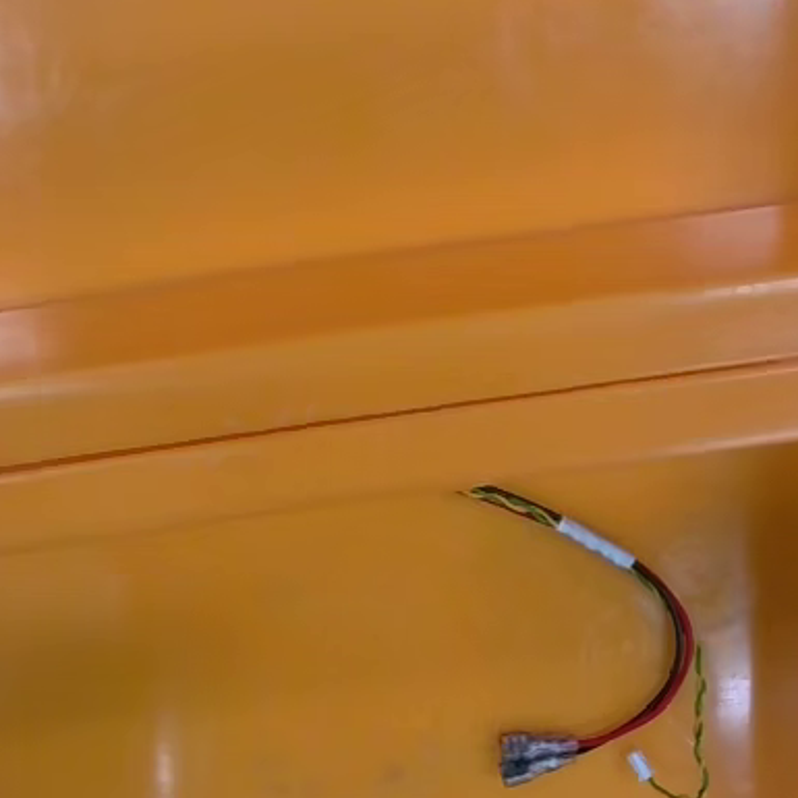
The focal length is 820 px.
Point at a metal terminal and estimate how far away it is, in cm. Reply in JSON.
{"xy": [519, 757], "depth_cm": 24.3}
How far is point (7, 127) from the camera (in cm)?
18.3
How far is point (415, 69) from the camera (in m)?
0.183
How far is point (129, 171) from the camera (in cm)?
18.7
